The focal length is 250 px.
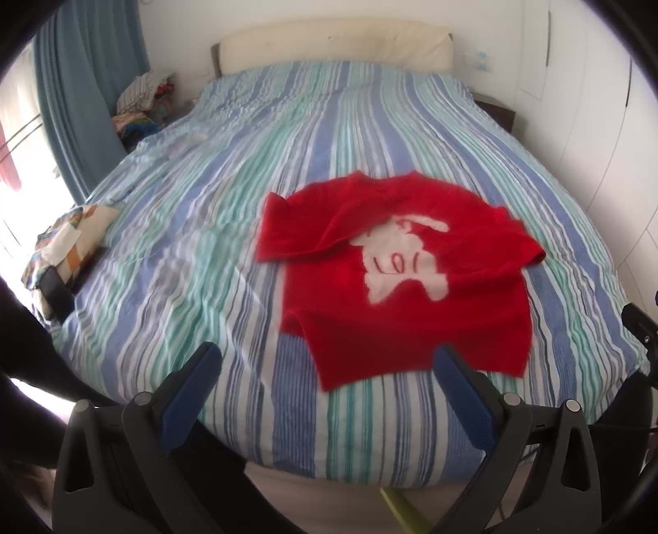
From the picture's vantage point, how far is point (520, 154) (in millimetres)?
599

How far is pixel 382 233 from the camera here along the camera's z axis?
1.381 ft

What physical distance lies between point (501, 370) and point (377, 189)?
1.309 feet

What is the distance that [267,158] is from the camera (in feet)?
2.08

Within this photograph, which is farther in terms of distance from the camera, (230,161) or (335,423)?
(230,161)

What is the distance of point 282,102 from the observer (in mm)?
1080

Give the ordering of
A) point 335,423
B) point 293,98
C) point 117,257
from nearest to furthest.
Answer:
point 335,423 < point 117,257 < point 293,98

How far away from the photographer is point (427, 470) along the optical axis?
20.8 cm

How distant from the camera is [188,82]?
152.6cm

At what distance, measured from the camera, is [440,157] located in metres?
0.57

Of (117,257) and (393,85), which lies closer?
(117,257)

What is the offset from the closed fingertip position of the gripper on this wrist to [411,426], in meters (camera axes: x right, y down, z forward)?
(0.096, 0.137, 0.103)

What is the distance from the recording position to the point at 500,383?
24.8 cm

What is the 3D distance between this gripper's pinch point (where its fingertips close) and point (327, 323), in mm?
154

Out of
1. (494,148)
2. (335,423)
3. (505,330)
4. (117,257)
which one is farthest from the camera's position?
(494,148)

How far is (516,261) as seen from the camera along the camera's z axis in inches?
13.81

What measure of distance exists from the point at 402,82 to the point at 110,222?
1.55 m

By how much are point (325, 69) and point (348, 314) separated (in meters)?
1.58

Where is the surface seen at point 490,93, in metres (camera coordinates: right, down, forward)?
(1.317, -1.432, 1.323)

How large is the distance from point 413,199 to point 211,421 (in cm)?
50.1

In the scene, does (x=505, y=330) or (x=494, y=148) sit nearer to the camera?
(x=505, y=330)

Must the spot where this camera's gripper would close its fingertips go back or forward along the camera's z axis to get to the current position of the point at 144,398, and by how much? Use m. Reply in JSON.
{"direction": "back", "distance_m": 0.065}

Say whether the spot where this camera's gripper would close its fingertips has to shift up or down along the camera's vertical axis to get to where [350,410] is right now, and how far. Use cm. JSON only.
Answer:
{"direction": "down", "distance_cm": 11.9}

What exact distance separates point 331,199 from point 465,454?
0.47 metres

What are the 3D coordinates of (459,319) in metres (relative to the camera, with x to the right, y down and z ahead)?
(0.179, 0.063, 0.303)

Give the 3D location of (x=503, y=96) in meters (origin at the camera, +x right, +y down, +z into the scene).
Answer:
(1.451, -1.427, 1.301)
